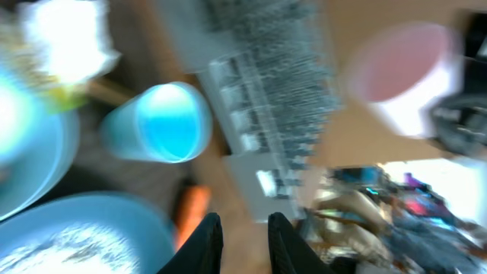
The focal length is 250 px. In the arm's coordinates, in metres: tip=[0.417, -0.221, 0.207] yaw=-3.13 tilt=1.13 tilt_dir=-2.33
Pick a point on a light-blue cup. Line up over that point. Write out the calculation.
Light-blue cup: pixel (156, 130)
Where the gripper would land: (56, 210)
Gap right in the image: about 0.088 m
Gap up in the image: about 0.088 m
Image right, in the arm's axes = (cos(yaw), sin(yaw)) = (cos(-3.13), sin(-3.13)) = (-1.000, -0.012)
Image up, in the arm's axes = (-sin(yaw), cos(yaw)) = (0.012, -1.000)
Move = gap right * image right + gap up * image up = 0.088 * (-1.000, -0.012) + 0.088 * (0.012, -1.000) = (-0.087, -0.089) m
Target = tip + move = (0.417, -0.221) + (-0.087, -0.089) = (0.330, -0.310) m
Distance to move = sqrt((-0.087)^2 + (-0.089)^2) = 0.124 m
Lined up before the move (within 0.02 m)? 0.124 >= 0.02, so no
